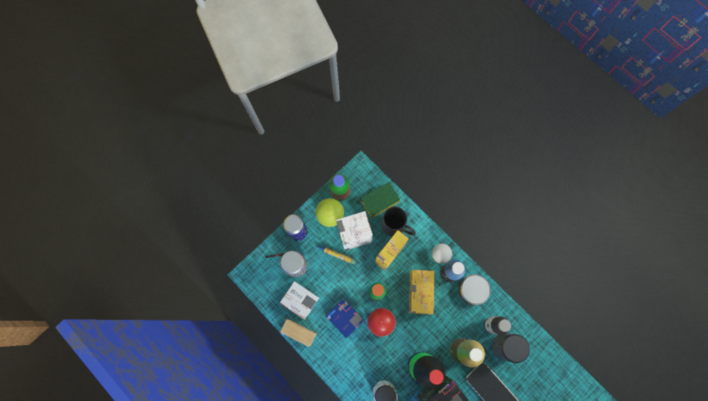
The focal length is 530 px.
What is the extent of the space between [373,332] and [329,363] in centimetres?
15.8

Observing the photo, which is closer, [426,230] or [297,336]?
[297,336]

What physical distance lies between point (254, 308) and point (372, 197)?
0.956m

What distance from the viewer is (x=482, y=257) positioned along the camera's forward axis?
226.9 centimetres

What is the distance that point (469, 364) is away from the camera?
1.330 metres

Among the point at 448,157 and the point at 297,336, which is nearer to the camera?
the point at 297,336

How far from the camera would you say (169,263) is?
2280 mm

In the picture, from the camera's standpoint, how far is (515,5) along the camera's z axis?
99.99 inches

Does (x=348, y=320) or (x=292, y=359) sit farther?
(x=292, y=359)

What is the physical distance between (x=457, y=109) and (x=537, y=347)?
4.117 ft

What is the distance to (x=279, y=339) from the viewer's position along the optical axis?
2.203 meters

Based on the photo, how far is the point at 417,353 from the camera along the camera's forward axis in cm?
144.0

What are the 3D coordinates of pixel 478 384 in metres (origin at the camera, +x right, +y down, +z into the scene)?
(0.344, 0.507, 1.452)

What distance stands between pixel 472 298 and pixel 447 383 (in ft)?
0.861

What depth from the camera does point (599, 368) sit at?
2163 mm

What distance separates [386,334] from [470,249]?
3.096 ft

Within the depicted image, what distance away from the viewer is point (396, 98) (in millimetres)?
2439

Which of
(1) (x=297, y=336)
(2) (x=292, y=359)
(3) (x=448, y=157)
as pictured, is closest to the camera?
(1) (x=297, y=336)

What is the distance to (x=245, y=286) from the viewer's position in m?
1.528

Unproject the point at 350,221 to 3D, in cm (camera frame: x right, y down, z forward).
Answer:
(-1.0, 5.8, 143.0)

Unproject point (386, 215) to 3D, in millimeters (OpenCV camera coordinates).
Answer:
(96, 43, 1538)

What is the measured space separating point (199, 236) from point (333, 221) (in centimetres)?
101.3

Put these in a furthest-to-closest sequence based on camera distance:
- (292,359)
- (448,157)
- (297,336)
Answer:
(448,157), (292,359), (297,336)
